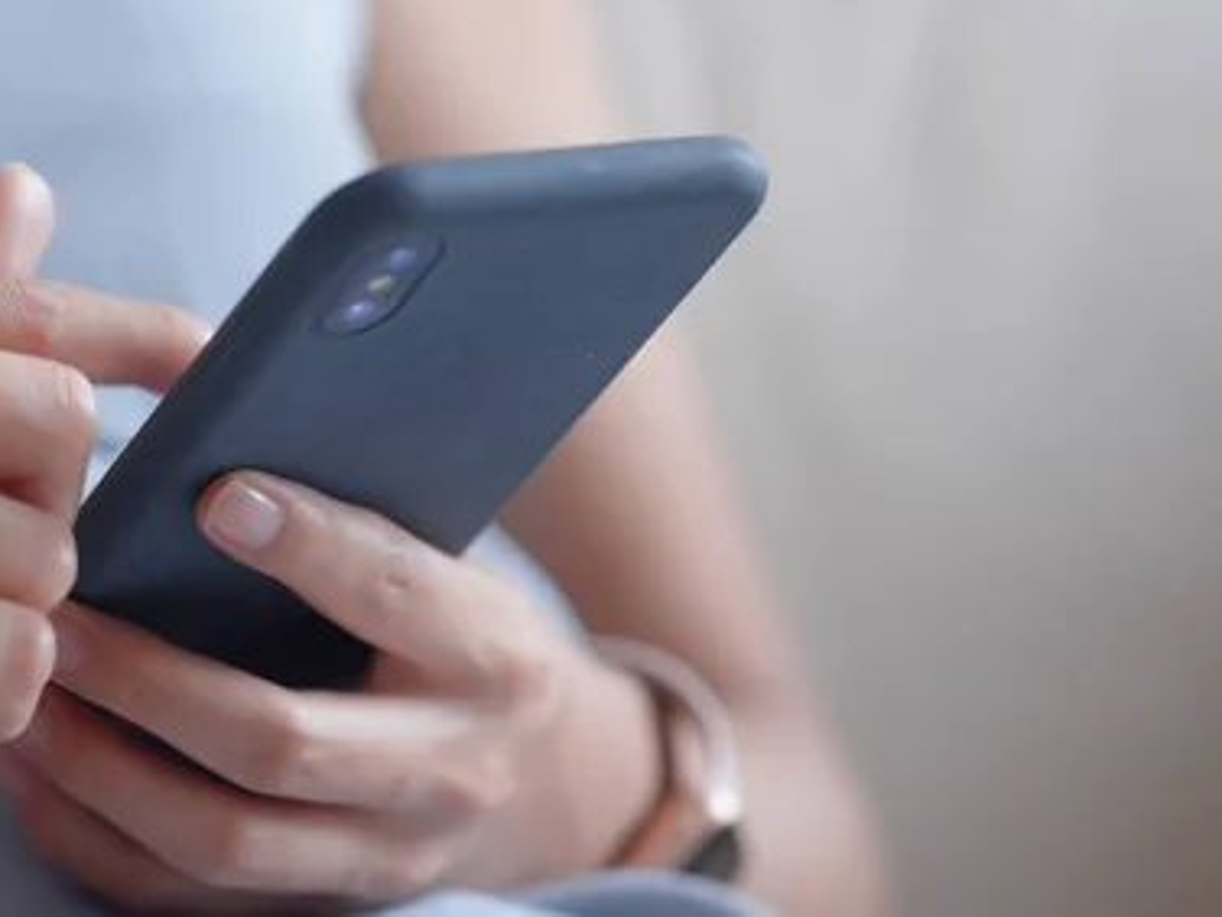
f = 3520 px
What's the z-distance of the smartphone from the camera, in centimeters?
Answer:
55.2 cm
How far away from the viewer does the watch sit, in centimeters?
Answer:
70.3 cm
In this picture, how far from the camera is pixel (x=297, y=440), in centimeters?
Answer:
55.3 cm
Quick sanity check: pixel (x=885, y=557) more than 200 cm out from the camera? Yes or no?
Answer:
no
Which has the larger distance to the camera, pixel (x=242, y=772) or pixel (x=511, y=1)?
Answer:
pixel (x=511, y=1)
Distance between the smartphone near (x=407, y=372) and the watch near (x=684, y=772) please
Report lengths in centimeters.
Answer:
18.2 cm
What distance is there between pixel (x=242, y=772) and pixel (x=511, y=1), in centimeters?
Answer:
29.5 cm
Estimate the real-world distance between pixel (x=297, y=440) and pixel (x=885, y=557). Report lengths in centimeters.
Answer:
36.7 cm
